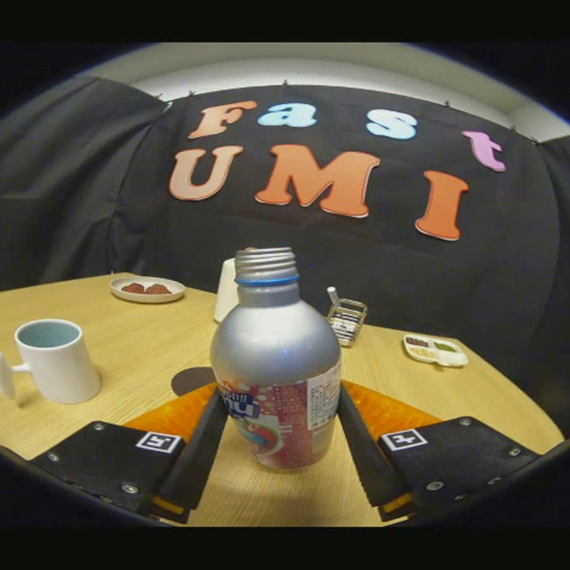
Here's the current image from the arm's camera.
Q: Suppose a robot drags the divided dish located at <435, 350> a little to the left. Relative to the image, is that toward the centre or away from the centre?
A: toward the centre
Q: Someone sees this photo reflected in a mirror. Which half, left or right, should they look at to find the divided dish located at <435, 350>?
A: left
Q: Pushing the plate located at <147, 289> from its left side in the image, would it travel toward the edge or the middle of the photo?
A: the middle
